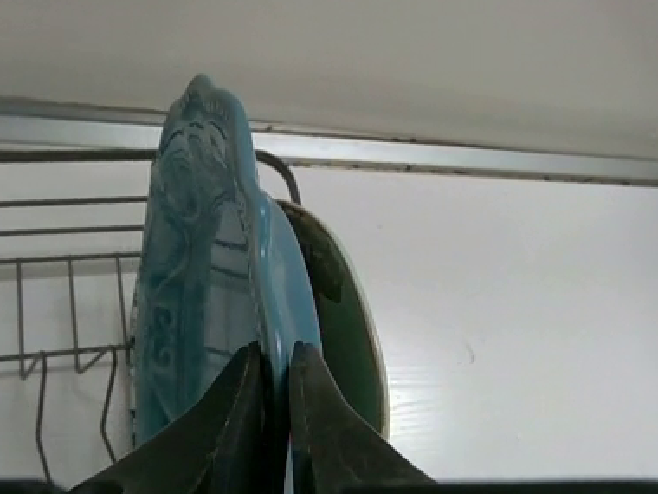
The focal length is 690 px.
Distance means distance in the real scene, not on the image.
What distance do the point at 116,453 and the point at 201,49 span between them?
271mm

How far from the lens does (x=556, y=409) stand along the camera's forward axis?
51.1cm

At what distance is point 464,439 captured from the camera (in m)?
0.478

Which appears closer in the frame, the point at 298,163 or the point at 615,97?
the point at 298,163

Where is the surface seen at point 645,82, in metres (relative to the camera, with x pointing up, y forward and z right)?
(0.135, 0.573, 0.259)

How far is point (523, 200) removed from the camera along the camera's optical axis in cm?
58.3

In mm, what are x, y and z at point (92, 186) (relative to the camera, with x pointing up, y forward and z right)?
(42, 472, -165)

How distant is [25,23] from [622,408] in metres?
0.506

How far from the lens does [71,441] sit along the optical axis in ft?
1.308

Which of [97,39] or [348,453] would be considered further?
[97,39]

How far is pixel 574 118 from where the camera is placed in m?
0.605

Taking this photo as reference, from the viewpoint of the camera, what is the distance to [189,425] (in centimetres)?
9.5

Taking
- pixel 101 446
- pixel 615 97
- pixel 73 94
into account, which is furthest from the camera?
pixel 615 97

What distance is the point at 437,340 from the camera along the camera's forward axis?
50.4 centimetres

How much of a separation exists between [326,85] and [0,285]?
0.270 metres

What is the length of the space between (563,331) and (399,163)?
0.612 feet

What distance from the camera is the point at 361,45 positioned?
1.600ft

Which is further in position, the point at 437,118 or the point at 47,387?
the point at 437,118

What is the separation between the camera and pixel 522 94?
0.564 m

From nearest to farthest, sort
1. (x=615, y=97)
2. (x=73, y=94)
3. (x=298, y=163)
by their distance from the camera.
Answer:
1. (x=73, y=94)
2. (x=298, y=163)
3. (x=615, y=97)

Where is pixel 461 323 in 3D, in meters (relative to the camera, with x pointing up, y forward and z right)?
(-0.057, 0.515, 0.099)

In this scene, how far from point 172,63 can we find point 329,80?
0.117 meters

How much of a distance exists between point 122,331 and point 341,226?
181 mm
